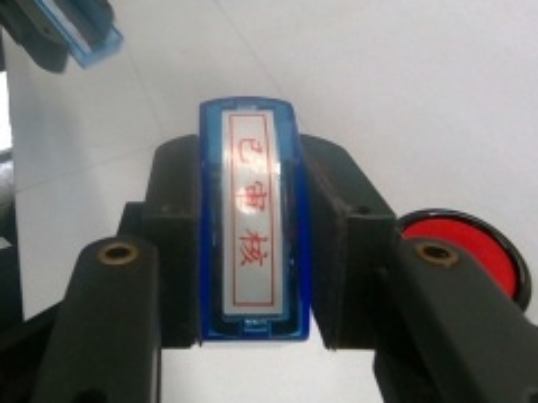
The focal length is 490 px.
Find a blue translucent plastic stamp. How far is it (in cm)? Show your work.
Location: (254, 213)
Edge pixels: (254, 99), (254, 339)
Apparent size = 339 - 99 = 240 px
True size ~ 4.7 cm
Distance = focal length * true size / apparent size = 490 * 4.7 / 240 = 9.6 cm
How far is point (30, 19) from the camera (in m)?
0.21
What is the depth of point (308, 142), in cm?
10.4
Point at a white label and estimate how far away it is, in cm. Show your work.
Location: (254, 254)
Edge pixels: (253, 110), (253, 314)
Apparent size = 314 - 110 = 204 px
True size ~ 3.9 cm
Distance = focal length * true size / apparent size = 490 * 3.9 / 204 = 9.4 cm
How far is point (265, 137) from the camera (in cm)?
9.5
